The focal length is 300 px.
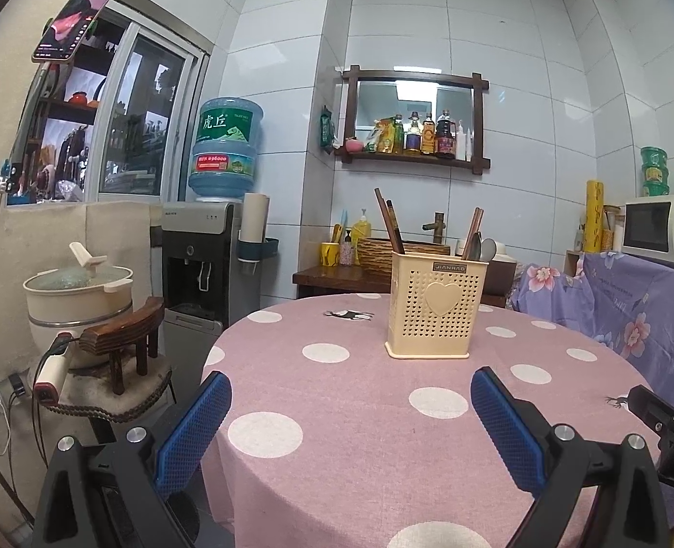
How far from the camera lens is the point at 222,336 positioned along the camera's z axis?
1.530 feet

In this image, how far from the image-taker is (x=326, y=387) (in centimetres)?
33.9

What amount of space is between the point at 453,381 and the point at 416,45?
1.745 metres

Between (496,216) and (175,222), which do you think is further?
(496,216)

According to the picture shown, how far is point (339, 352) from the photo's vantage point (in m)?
0.448

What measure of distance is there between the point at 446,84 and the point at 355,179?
0.747 m

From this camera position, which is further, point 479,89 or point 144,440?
point 479,89

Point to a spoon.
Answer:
(487, 248)

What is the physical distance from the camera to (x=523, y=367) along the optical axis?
393 mm

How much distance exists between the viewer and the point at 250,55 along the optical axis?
1121 millimetres

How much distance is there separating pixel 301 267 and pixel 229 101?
2.407 ft

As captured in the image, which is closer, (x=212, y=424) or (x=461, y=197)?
(x=212, y=424)

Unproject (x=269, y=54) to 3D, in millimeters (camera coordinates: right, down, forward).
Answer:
(-330, -1035, 1096)

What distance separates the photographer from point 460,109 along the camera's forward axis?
1.303 m

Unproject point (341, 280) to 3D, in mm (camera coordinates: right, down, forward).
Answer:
(17, 25, 1092)

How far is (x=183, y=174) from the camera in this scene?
3.659 ft

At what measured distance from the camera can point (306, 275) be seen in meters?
1.120

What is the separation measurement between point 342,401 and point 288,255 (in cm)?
93.5
